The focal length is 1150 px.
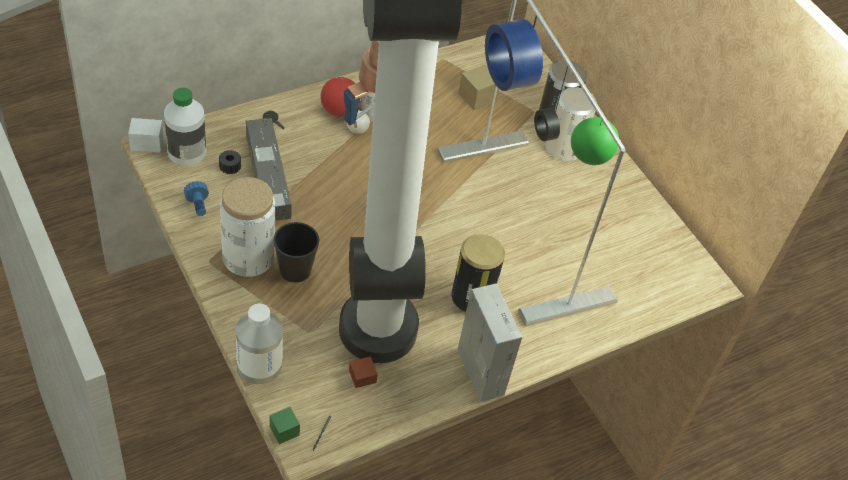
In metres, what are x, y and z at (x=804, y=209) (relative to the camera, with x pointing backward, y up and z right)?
(-1.694, 0.045, 0.558)

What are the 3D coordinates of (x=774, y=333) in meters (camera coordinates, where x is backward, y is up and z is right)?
(-2.680, -0.217, 0.814)

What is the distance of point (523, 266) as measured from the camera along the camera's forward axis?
1853 mm

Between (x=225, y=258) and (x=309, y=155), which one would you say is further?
(x=309, y=155)

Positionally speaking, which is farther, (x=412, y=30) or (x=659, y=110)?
(x=659, y=110)

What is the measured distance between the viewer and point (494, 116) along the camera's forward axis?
2060 mm

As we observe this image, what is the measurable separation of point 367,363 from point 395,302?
0.360 feet

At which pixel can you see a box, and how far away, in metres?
[489,342], 1.594 metres

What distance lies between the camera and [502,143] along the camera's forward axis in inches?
78.86

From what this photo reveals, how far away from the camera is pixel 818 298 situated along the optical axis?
2.760m

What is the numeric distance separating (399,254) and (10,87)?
1.734 meters

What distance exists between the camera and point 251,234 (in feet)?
5.566

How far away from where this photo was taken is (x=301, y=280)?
70.20 inches

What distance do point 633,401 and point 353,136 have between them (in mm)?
810

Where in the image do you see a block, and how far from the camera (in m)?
(146,135), 1.890 m

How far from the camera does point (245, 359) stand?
1.623m

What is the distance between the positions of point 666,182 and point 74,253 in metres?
1.367

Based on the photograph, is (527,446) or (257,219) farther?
(527,446)

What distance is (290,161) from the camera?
76.41 inches
